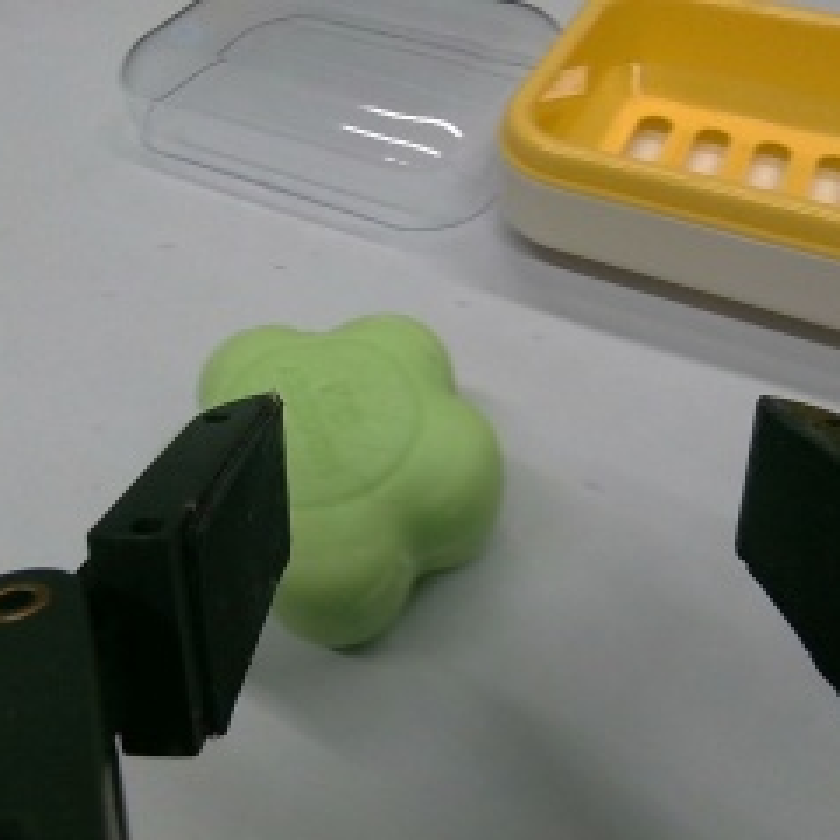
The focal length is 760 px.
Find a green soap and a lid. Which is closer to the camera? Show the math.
Green soap: pixel (393, 442), depth ≈ 13.3 cm
Lid: pixel (330, 99), depth ≈ 26.0 cm
Compare the depths: 13.3 < 26.0
Answer: green soap
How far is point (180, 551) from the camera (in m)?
0.068
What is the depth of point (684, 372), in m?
0.183
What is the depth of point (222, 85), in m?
0.268
